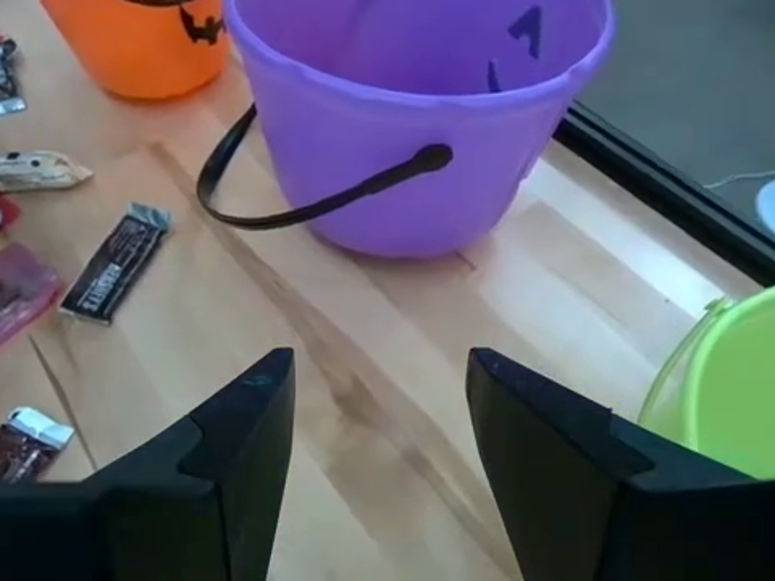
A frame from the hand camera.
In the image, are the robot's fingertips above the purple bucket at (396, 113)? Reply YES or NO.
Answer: NO.
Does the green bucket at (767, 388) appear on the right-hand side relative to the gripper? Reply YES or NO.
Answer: YES
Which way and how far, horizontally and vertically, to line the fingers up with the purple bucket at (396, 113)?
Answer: Go 0.009 m to the right and 0.047 m up.
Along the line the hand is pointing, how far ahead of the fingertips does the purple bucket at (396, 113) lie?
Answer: The purple bucket at (396, 113) is 0.114 m ahead.
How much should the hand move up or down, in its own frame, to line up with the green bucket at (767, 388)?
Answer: The TCP, moving up or down in the tool frame to center on the green bucket at (767, 388), needs to go 0.056 m down.
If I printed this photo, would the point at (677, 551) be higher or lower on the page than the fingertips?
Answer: The point at (677, 551) is lower in the photo.
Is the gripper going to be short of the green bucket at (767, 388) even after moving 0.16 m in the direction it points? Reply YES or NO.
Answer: NO
